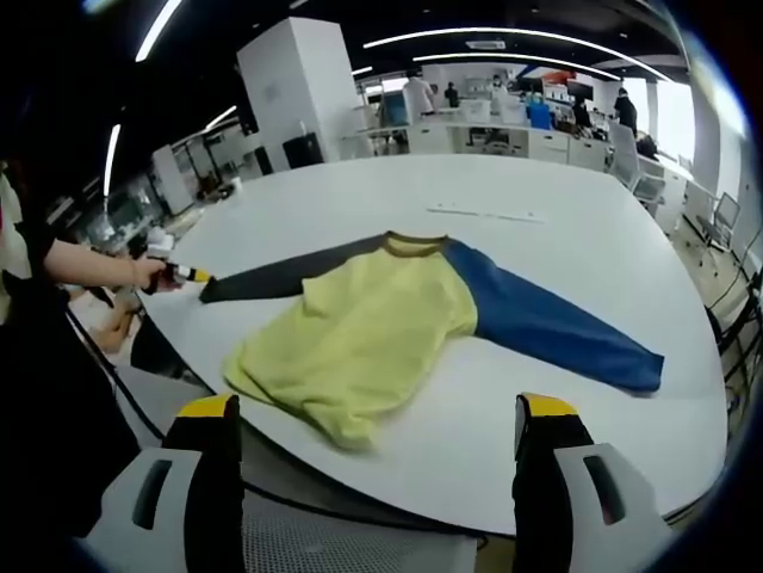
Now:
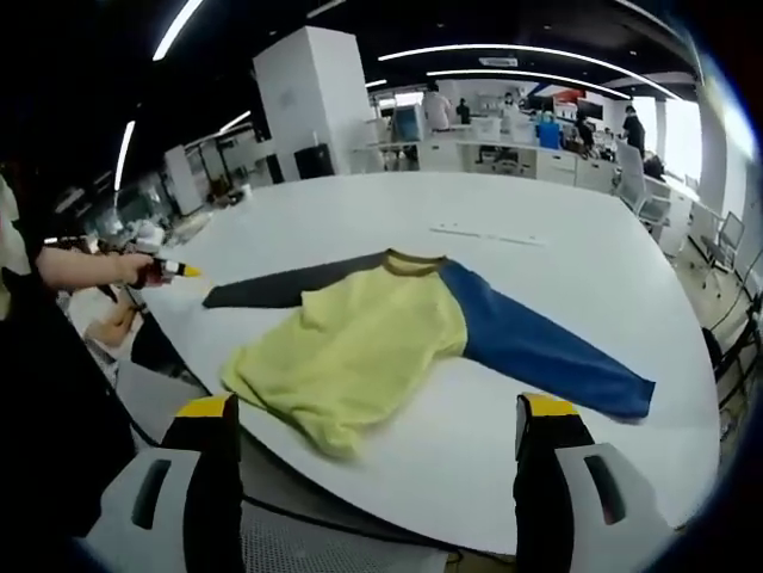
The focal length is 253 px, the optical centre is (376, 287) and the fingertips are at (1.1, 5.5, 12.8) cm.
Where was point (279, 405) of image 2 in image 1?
[287, 399]
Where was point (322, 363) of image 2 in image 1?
[328, 351]
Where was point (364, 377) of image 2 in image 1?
[373, 363]
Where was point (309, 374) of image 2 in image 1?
[315, 363]
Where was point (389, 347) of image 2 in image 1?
[397, 331]
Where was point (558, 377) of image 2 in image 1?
[569, 353]
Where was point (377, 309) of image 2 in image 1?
[380, 292]
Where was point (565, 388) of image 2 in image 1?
[577, 363]
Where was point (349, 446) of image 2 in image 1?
[365, 437]
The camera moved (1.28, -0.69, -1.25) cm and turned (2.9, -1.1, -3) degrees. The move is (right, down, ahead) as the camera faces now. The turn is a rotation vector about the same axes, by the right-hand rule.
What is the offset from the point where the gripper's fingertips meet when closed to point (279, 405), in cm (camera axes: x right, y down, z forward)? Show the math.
In image 1: (287, 399)
Lens distortion: too large to triangulate
Depth by eye ≈ 27.6 cm
Right of the camera ≈ -12.2 cm
Down from the camera ≈ 14.8 cm
Offset = (right, down, depth) − fingertips = (-12.2, 14.8, 27.6) − (1.1, 5.5, 12.8) = (-13.3, 9.3, 14.8) cm
Between the fingers? no
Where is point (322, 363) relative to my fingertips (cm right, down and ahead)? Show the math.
In image 1: (328, 351)
Lens distortion: small
Without the rotation = (328, 351) rotated by (-2.9, 1.1, 3) degrees = (329, 362)
Parallax in x = 329 − 322 = 7 px, too small to triangulate
Depth by eye ≈ 32.4 cm
Right of the camera ≈ -7.3 cm
Down from the camera ≈ 10.3 cm
Offset = (right, down, depth) − fingertips = (-7.3, 10.3, 32.4) − (1.1, 5.5, 12.8) = (-8.4, 4.8, 19.6) cm
Between the fingers? no
